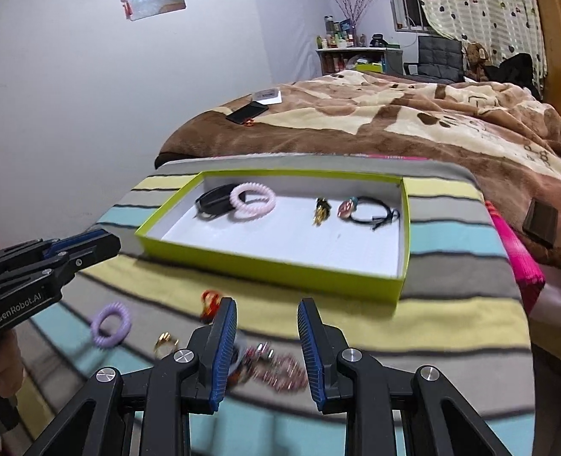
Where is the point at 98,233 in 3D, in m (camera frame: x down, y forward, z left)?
(0.003, 0.170, 0.143)

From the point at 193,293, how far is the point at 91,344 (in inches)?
4.87

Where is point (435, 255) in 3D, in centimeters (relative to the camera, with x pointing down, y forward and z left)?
(2.4, 21.5, -14.6)

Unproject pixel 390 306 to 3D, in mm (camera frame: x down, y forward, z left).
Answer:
(60, 185, -86)

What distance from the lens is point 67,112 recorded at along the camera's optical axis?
95.5 cm

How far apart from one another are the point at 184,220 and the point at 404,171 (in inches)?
12.27

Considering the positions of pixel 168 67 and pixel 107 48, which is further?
pixel 168 67

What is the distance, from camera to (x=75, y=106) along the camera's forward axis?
0.976 meters

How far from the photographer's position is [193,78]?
1.445 meters

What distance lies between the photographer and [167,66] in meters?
1.281

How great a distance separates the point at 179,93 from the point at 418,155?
1.469m

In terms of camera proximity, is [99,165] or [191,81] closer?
[99,165]

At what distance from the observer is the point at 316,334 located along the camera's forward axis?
3.49 inches

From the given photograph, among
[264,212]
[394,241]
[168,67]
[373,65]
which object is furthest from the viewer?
[373,65]

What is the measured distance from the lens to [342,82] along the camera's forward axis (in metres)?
1.204

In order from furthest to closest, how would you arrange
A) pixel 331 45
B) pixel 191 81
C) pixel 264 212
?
pixel 331 45
pixel 191 81
pixel 264 212

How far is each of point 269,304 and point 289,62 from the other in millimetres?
2329

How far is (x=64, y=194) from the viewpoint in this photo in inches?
43.33

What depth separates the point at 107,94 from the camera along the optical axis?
3.577 feet

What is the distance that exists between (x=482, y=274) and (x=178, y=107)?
5.650 feet

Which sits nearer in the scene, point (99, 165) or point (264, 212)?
point (264, 212)

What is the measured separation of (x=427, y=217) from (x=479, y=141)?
511 mm

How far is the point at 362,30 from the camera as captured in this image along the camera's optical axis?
202.4 centimetres
